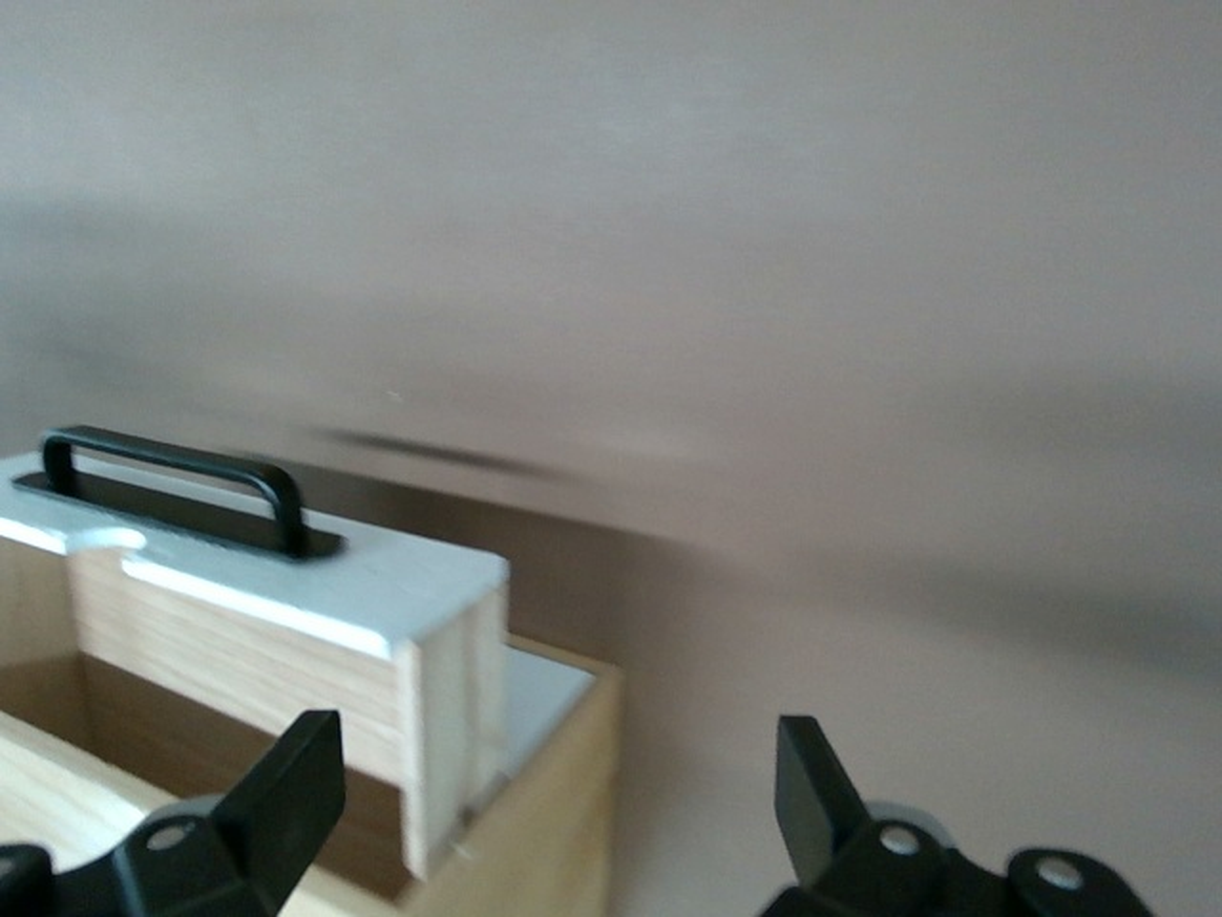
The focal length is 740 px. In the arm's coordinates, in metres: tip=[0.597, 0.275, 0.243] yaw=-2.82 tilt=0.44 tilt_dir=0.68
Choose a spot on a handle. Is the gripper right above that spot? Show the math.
Handle: at (273, 482)
Where the gripper would land: (781, 463)
Offset right in the image ≈ -0.167 m
Offset up in the image ≈ 0.017 m, ignoring height (the point only appears below the landing spot because of the viewpoint)
Image right, in the arm's axes = (cos(yaw), sin(yaw)) = (cos(-2.82), sin(-2.82)) = (-0.949, -0.316)
Image up, in the arm's axes = (-sin(yaw), cos(yaw)) = (0.316, -0.949)
Move = offset right × image right + offset up × image up = -0.167 × (-0.949, -0.316) + 0.017 × (0.316, -0.949) = (0.164, 0.037) m
New position = tip + move = (0.597, 0.275) + (0.164, 0.037) = (0.761, 0.312) m
Length of the move = √(0.164² + 0.037²) = 0.168 m
Lined up (within 0.02 m)? 0.168 ≥ 0.02, so no
